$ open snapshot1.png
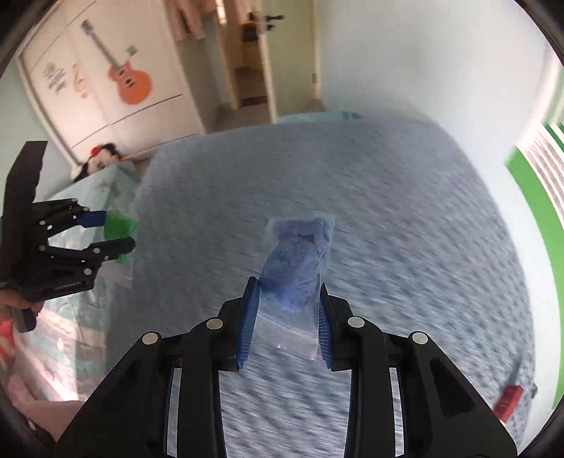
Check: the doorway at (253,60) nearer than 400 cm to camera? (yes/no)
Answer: yes
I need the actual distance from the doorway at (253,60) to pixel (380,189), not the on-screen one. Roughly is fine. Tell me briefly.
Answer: About 345 cm apart.
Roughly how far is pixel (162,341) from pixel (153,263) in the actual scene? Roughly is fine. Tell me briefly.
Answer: Around 25 cm.
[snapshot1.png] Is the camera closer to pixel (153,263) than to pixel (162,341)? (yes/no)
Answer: no
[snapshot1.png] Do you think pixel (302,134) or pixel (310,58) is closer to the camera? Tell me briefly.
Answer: Pixel (302,134) is nearer the lens.
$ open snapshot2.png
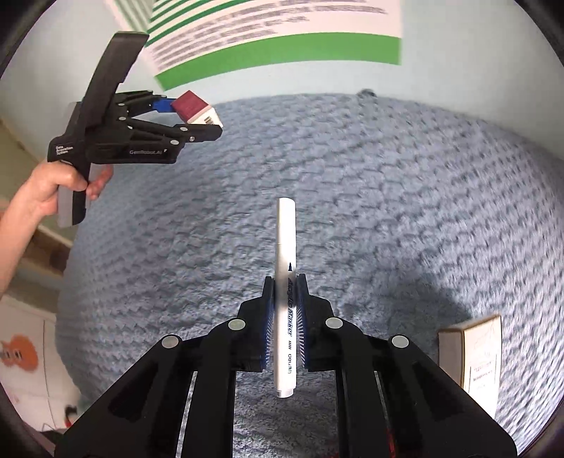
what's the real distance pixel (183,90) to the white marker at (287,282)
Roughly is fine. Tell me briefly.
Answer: Around 49 cm.
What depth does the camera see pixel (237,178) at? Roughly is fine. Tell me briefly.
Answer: Depth: 28 cm.
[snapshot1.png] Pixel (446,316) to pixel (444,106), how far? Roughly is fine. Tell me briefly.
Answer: Approximately 50 cm.
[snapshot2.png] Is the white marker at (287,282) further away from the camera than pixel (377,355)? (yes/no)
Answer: yes
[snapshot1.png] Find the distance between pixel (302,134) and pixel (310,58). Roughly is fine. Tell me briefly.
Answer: Roughly 176 cm in a straight line.
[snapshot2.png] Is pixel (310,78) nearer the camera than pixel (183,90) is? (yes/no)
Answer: yes
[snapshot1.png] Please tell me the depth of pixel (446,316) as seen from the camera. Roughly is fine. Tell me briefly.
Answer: 20 cm from the camera.
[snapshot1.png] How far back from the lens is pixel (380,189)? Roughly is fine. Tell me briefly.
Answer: The camera is 30 cm from pixel (380,189).
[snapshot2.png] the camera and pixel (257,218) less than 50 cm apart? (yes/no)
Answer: yes
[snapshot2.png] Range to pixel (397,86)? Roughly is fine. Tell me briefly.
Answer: Roughly 27 cm from the viewpoint.
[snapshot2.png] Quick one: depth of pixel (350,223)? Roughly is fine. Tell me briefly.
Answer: Estimated at 22 cm.
